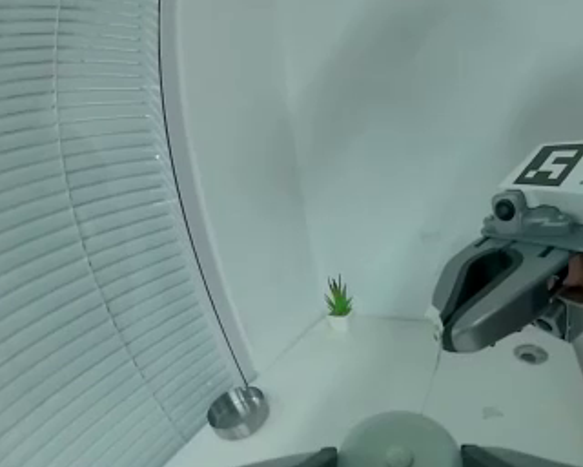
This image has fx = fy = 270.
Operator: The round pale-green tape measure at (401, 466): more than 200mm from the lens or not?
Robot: nope
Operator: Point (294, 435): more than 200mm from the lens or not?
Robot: yep
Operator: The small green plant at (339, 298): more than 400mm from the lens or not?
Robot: yep
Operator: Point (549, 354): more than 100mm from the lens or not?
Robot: yep
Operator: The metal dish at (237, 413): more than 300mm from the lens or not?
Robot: yep
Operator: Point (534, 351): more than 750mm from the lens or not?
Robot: nope
